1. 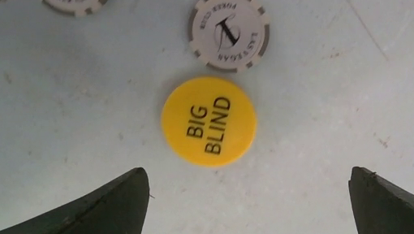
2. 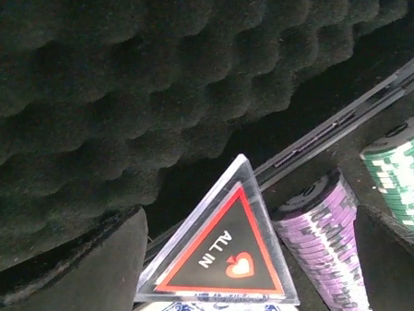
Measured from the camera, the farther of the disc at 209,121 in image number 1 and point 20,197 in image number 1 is point 20,197 in image number 1.
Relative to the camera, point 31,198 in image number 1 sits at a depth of 22 centimeters.
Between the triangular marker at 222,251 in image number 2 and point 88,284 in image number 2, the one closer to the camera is point 88,284 in image number 2.
